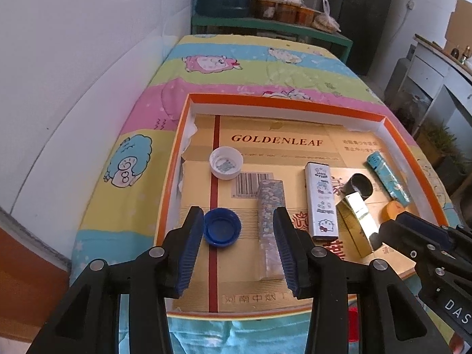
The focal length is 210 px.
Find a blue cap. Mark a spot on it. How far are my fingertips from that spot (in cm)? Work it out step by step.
Where the fingertips would meet: at (239, 212), depth ≈ 13.1 cm
Blue cap: at (222, 223), depth ≈ 15.7 cm
Ahead = object depth − fingertip depth = 15.7 − 13.1 = 2.6 cm
Right of the fingertips ≈ -1.4 cm
Down from the fingertips ≈ 1.6 cm
Distance = √(ahead² + right² + down²) = √(2.6² + (-1.4)² + 1.6²) = 3.4 cm
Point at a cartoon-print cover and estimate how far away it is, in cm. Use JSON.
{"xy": [117, 229], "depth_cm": 14.8}
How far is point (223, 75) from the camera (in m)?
0.36
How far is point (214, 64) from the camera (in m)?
0.39
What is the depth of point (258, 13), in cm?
83.2
